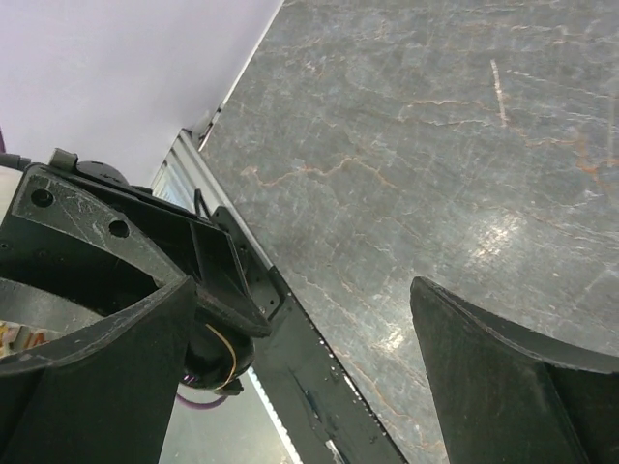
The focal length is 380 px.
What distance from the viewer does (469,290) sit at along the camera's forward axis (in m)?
0.345

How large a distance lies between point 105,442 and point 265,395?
1.423ft

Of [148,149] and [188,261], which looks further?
[148,149]

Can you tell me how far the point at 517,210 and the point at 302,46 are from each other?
36.8 centimetres

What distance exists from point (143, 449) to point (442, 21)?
17.60 inches

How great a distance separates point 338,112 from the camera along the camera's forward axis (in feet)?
1.546

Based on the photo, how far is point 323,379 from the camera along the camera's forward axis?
0.431m

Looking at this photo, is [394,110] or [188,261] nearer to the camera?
[188,261]

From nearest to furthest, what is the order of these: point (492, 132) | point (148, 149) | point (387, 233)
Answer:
1. point (492, 132)
2. point (387, 233)
3. point (148, 149)

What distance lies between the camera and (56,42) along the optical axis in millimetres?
518

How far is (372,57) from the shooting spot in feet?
1.466

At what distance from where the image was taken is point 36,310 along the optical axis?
0.555 feet

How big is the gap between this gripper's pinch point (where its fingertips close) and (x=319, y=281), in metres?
0.309

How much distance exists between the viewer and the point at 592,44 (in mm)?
307

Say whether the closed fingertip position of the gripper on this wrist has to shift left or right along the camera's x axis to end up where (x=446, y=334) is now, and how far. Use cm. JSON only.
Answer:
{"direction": "right", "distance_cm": 4.3}

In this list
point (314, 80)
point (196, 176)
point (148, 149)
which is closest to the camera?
point (314, 80)

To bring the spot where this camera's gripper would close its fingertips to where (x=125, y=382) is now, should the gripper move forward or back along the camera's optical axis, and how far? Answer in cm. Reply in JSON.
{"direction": "back", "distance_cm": 5.8}

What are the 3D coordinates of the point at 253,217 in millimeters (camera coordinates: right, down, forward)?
(-78, -21, 545)

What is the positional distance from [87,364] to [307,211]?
413 mm

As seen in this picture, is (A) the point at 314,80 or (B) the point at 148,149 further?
(B) the point at 148,149

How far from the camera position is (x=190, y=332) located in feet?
0.467

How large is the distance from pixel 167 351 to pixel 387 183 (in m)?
0.336

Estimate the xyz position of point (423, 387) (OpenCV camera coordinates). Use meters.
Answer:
(0.110, 0.148, 0.360)

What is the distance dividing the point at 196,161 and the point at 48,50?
252mm

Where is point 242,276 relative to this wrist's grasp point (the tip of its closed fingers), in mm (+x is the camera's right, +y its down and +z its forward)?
(-32, 2, 49)

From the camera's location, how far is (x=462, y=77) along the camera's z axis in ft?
1.225

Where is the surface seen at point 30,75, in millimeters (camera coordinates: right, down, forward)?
(-392, -222, 528)
